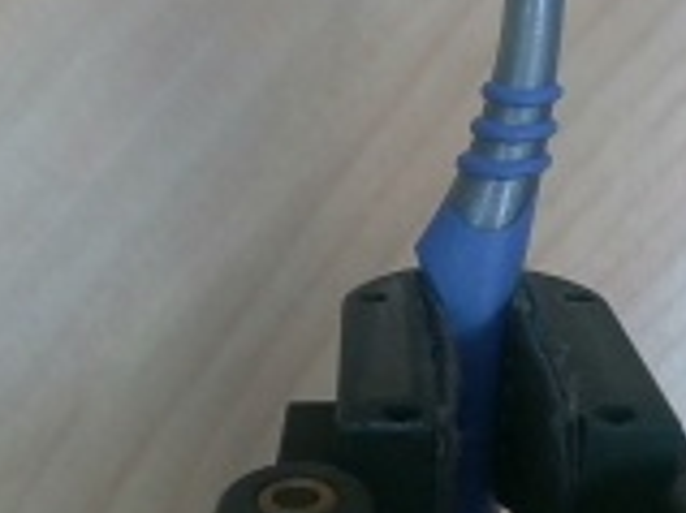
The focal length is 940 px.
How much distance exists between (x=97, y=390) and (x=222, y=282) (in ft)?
0.10

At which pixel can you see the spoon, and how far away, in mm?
[498,196], 97 mm

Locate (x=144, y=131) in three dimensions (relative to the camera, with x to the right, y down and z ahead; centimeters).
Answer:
(-3.5, -2.2, 16.8)

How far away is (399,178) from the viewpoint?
6.43 inches

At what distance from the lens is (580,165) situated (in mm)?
160

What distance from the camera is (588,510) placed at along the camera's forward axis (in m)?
0.08

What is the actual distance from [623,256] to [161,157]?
0.08 metres

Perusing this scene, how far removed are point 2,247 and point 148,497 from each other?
0.05m

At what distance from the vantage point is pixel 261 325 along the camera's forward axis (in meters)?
0.17

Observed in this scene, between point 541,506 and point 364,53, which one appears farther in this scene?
point 364,53

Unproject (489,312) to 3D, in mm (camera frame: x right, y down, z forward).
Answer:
(16, 6, 100)

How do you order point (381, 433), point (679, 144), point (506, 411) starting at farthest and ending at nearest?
point (679, 144) → point (506, 411) → point (381, 433)

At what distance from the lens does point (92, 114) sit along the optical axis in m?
0.17

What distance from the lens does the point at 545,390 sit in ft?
0.28

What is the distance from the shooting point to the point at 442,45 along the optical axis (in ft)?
0.54

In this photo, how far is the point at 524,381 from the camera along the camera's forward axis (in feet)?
0.30

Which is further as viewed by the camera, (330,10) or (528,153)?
(330,10)
